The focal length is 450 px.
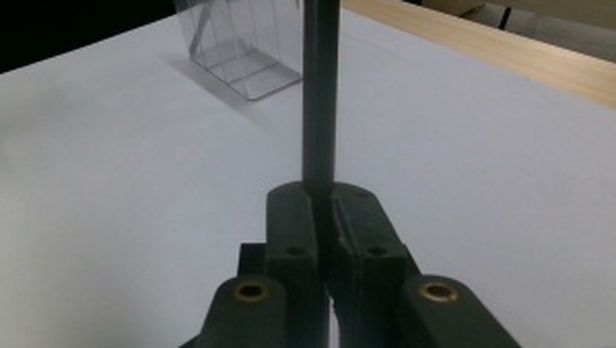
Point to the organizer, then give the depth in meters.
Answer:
(240, 17), 0.336 meters

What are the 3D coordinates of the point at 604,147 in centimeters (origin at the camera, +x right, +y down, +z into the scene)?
(18.4, -1.6, 29.1)

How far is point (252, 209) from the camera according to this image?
0.905 feet

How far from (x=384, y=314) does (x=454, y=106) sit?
290mm

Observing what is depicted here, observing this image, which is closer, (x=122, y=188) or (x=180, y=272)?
(x=180, y=272)

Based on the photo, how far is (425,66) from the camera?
0.390 metres

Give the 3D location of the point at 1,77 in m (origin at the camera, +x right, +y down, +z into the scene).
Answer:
(-0.337, -0.107, 0.470)

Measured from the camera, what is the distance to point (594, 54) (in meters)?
1.667

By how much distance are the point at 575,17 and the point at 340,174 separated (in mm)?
1412

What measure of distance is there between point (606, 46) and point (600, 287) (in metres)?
1.815

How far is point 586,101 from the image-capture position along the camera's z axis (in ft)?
1.082

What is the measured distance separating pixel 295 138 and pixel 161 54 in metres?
0.224

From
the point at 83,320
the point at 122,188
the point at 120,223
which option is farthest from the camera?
the point at 122,188

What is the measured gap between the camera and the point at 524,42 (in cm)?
45.1

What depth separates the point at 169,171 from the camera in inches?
12.30

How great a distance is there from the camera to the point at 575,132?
0.304 m

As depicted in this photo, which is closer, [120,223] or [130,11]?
[120,223]

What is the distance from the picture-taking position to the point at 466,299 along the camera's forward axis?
0.227 feet
